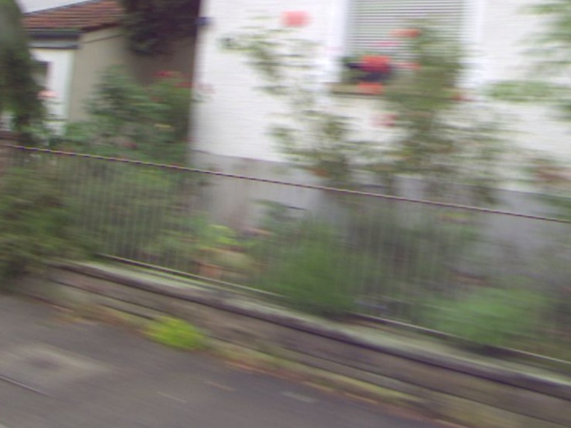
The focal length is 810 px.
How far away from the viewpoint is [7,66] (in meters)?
9.72

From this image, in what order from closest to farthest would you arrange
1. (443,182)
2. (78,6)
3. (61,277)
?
(443,182) → (61,277) → (78,6)

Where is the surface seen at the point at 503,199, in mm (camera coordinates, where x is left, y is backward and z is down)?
(-1955, -7075, -119)

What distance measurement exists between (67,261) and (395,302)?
261cm

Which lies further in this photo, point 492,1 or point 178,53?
point 178,53

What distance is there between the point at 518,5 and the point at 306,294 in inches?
146

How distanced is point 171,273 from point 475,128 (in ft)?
8.27

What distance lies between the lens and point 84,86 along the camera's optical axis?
41.7 ft

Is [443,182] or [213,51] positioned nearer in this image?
[443,182]

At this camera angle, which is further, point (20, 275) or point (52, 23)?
point (52, 23)

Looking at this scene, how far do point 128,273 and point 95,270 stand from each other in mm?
225

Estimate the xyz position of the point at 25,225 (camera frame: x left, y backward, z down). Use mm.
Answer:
(1965, -6534, 80)

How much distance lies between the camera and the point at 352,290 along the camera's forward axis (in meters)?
4.90

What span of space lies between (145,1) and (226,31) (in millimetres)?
3055

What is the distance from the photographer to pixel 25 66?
9.82m

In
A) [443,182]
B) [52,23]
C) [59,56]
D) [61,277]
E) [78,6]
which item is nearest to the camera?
[443,182]

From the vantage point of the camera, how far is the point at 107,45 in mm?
12951

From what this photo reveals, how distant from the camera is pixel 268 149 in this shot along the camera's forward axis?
8911 millimetres

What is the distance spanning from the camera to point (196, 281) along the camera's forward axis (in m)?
5.92

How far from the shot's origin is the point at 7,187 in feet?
21.8

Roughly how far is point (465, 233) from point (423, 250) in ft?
1.42

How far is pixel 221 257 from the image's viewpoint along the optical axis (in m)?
5.99

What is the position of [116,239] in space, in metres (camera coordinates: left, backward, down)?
(1.28, -6.48, 0.18)
